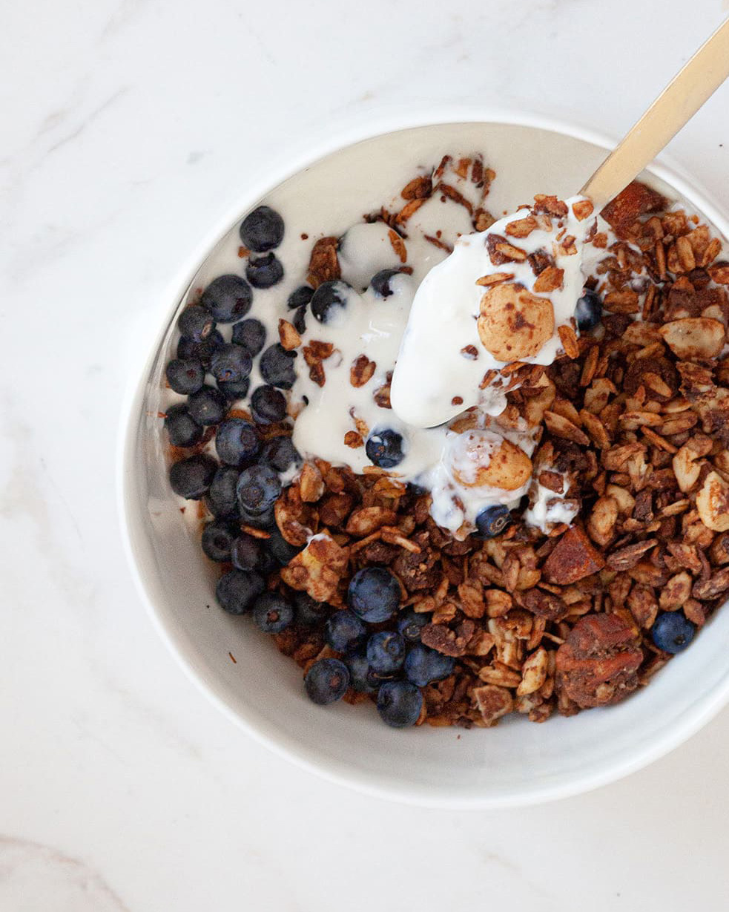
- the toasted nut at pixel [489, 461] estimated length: 0.019 m.
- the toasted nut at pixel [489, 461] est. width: 0.013 m.
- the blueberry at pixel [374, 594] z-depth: 0.327 m.
